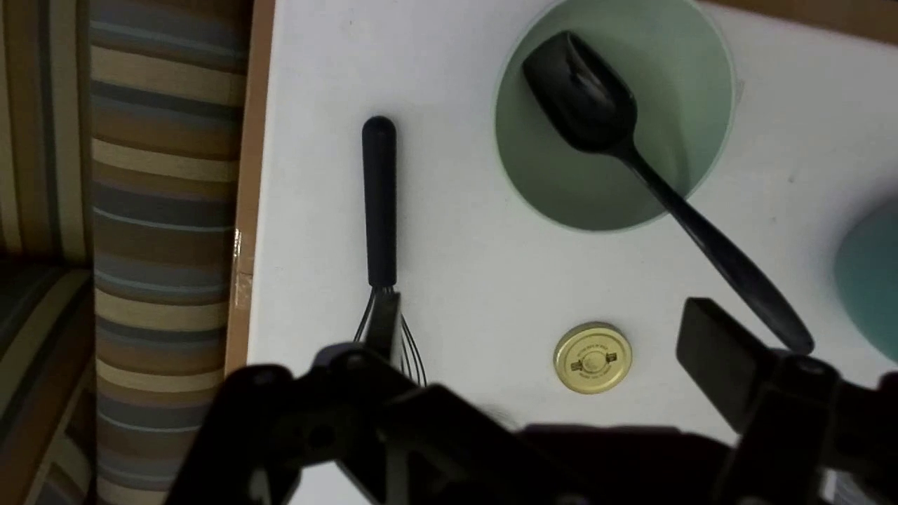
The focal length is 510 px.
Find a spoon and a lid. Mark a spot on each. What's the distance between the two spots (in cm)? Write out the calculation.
Spoon: at (584, 97), depth ≈ 33.4 cm
Lid: at (593, 355), depth ≈ 43.9 cm
Offset across the image ≈ 19.1 cm
Depth offset = 43.9 - 33.4 = 10.5 cm
Total distance = sqrt(offset across the image^2 + depth offset^2) = sqrt(19.1^2 + 10.5^2) = 21.8 cm
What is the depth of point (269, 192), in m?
0.381
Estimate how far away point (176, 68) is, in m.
0.404
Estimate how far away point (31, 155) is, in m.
0.592
